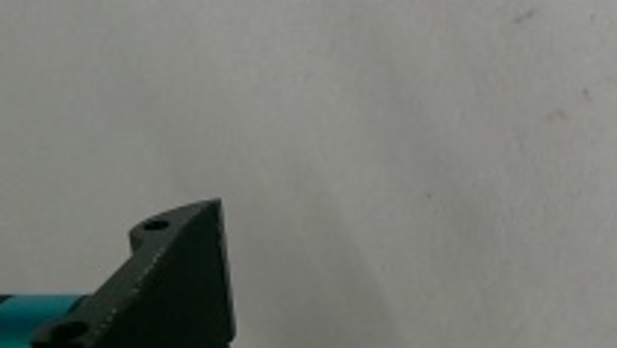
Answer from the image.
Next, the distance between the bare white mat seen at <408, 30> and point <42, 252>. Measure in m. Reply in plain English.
The direct distance between the bare white mat seen at <408, 30> and point <42, 252> works out to 0.105 m.
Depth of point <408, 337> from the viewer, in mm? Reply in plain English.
In camera coordinates, point <408, 337> has a depth of 161 mm.
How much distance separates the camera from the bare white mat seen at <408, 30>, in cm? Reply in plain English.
Measured from the camera, the bare white mat seen at <408, 30> is 16.7 cm away.
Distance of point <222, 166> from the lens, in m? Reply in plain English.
The camera is separated from point <222, 166> by 0.165 m.
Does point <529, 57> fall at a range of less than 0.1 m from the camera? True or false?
False
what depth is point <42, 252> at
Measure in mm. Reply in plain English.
Point <42, 252> has a depth from the camera of 165 mm.
